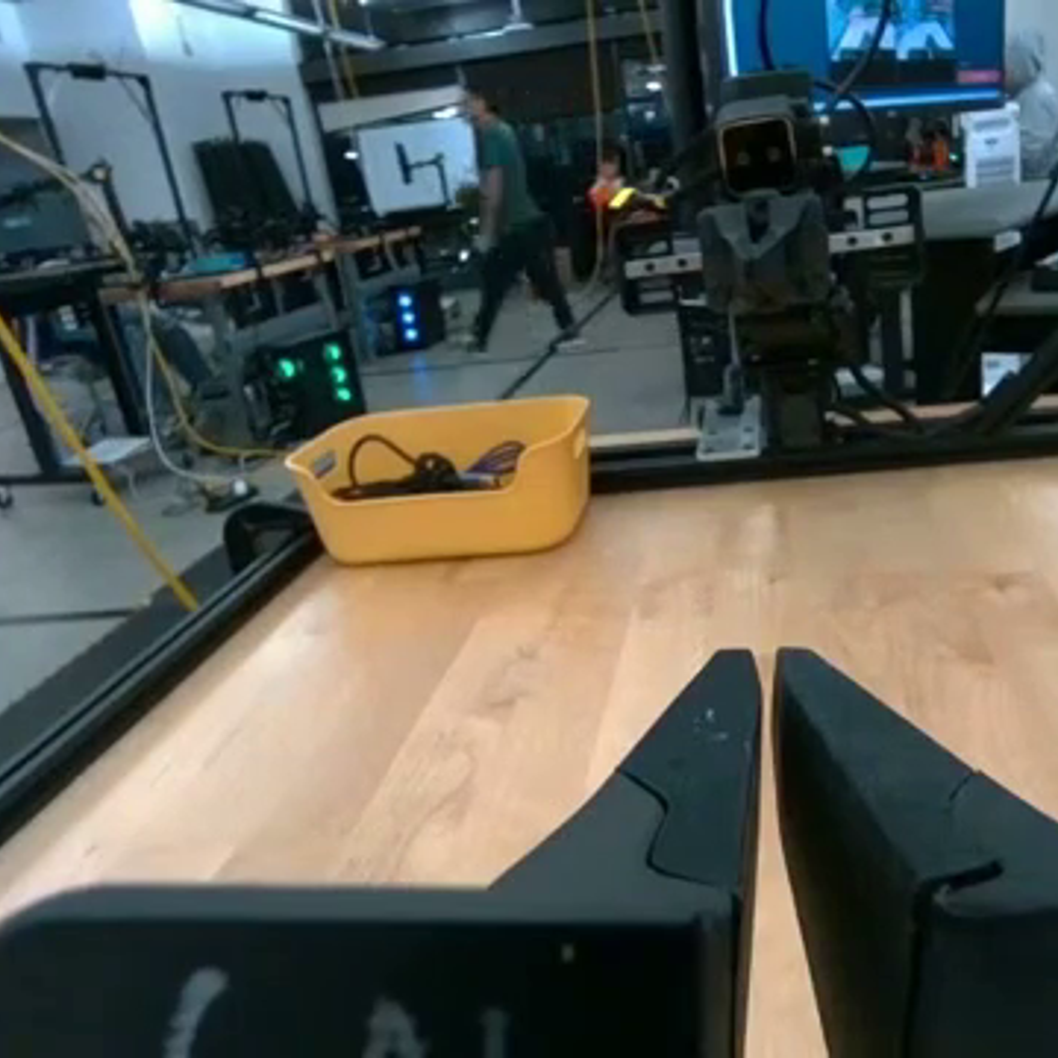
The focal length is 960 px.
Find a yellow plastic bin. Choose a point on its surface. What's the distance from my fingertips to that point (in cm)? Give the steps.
Where the fingertips would meet: pixel (763, 704), depth: about 11.0 cm
Yellow plastic bin: pixel (512, 518), depth: about 64.4 cm
Forward = object depth - fingertip depth = 64.4 - 11.0 = 53.4 cm
Right of the fingertips: about -11.9 cm
Down from the fingertips: about -3.2 cm
Total distance = sqrt(forward^2 + right^2 + down^2) = sqrt(53.4^2 + (-11.9)^2 + (-3.2)^2) = 54.8 cm
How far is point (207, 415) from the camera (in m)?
4.665
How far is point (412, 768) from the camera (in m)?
0.430
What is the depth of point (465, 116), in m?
5.261
